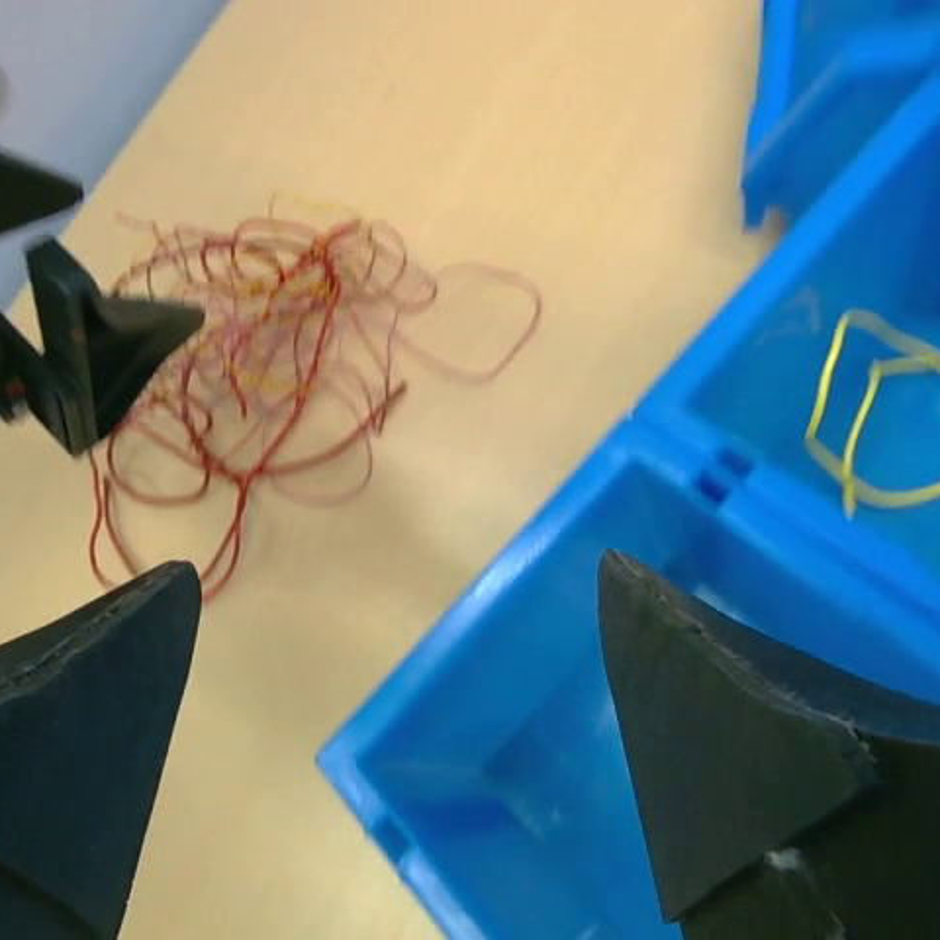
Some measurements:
The z-distance from the camera to the blue plastic bin seen at (874, 73) is 26.3 cm.
Aligning the TCP with the blue plastic bin seen at (874, 73) requires a shift to the right.
